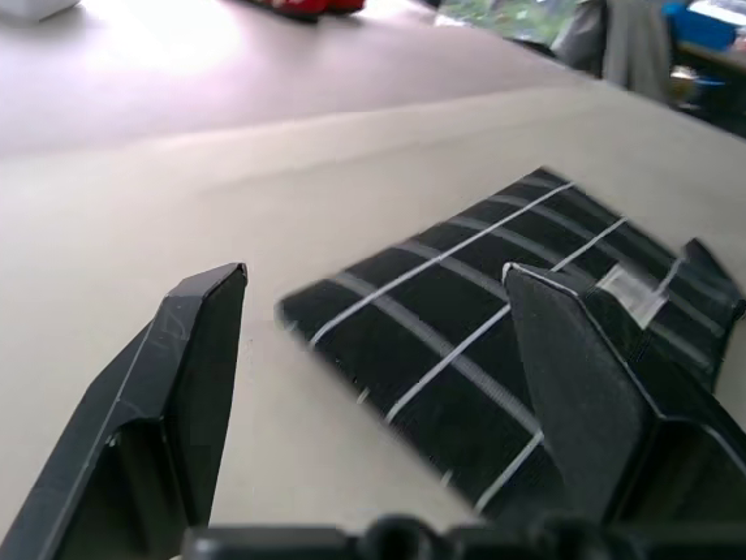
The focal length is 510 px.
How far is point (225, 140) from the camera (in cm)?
28.4
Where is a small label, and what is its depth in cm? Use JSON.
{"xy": [635, 296], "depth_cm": 25.0}
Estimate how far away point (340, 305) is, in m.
0.190
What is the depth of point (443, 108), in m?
0.402
